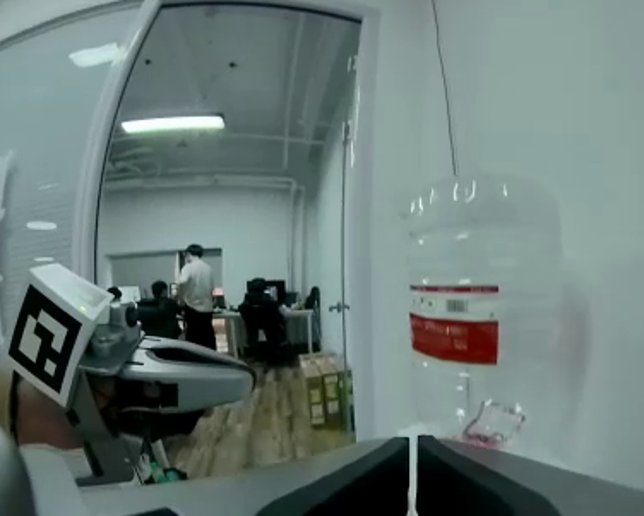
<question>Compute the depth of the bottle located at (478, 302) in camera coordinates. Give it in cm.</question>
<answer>Somewhere near 26.3cm.</answer>
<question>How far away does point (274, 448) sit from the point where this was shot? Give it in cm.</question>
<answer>Point (274, 448) sits about 161.0cm away.</answer>
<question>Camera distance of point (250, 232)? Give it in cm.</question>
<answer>About 429.2cm.</answer>
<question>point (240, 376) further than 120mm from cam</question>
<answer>Yes</answer>
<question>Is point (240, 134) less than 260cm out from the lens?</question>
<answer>No</answer>
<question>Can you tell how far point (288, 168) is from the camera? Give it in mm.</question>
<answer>About 4318mm.</answer>
